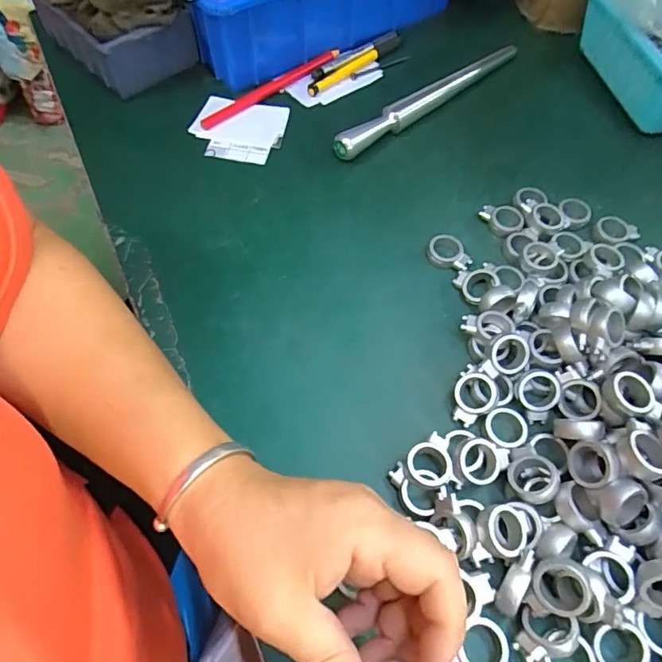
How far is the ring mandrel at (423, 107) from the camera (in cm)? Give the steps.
Edge pixels: (335, 152), (517, 49)
Actual span across the view ≈ 19.2 cm
Span in pixels = √((517 − 335)² + (152 − 49)²) = 209 px
Focal length ≈ 490 px
Distance from the camera = focal length × actual span ÷ span in pixels = 490 × 19.2 ÷ 209 = 45.0 cm
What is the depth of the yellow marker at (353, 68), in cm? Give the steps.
Edge pixels: (308, 92), (399, 36)
Actual span across the view ≈ 10.5 cm
Span in pixels = √((399 − 308)² + (92 − 36)²) = 107 px
Distance from the camera = focal length × actual span ÷ span in pixels = 490 × 10.5 ÷ 107 = 48.1 cm
